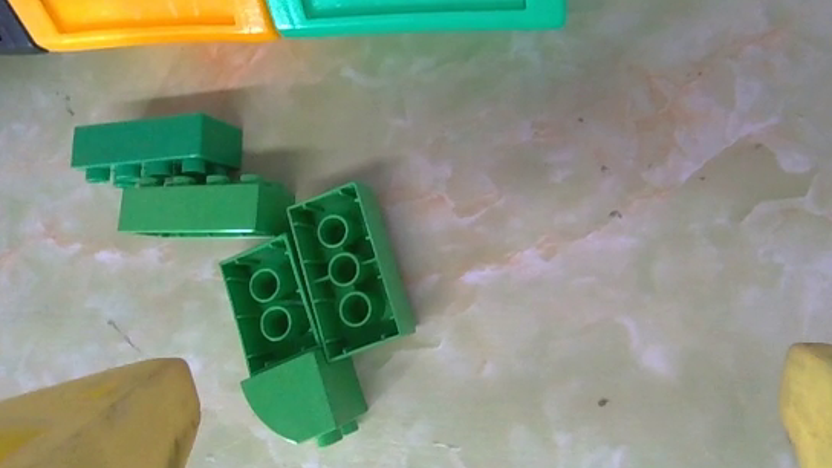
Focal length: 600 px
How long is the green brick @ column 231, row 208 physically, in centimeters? 6.8
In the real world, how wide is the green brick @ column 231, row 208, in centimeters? 2.0
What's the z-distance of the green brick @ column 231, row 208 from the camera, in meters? 0.238
